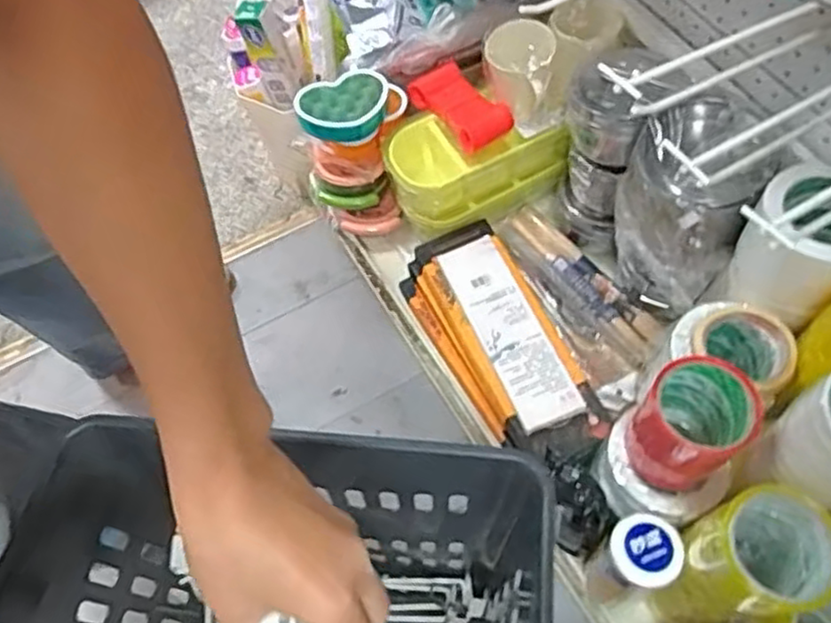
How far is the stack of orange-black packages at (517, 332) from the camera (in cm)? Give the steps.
Opposite edges: (447, 232), (586, 446)
Physical size ≈ 32.0 cm
Apparent size = √((586 − 447)² + (446 − 232)²) = 255 px
Focal length ≈ 710 px
Depth = focal length × physical size ÷ apparent size = 710 × 32.0 ÷ 255 = 89.1 cm
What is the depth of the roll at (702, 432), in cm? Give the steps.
Opposite edges: (741, 371), (638, 475)
Physical size ≈ 13.5 cm
Apparent size = √((741 − 638)² + (475 − 371)²) = 146 px
Depth = focal length × physical size ÷ apparent size = 710 × 13.5 ÷ 146 = 65.7 cm
